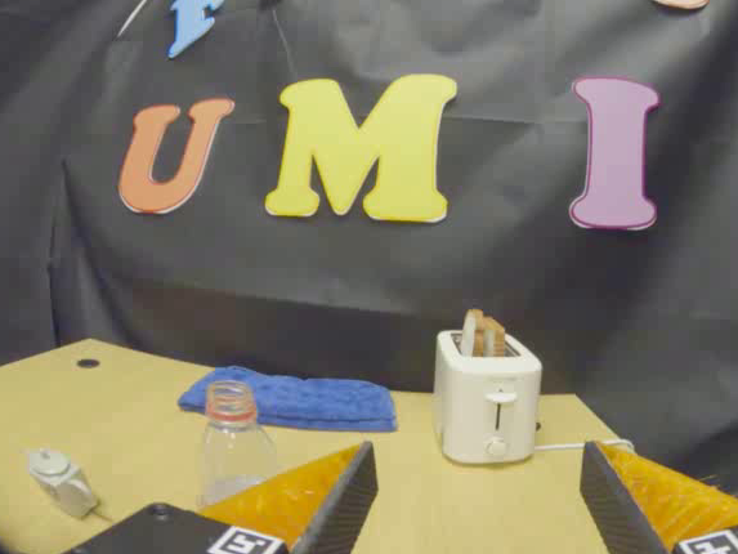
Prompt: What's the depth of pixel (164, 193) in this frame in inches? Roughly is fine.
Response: 36

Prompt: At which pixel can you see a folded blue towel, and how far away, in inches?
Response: (293, 400), 26 inches

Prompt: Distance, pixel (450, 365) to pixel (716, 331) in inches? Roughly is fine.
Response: 18

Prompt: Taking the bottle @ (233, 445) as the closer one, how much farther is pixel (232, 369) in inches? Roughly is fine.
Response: 22

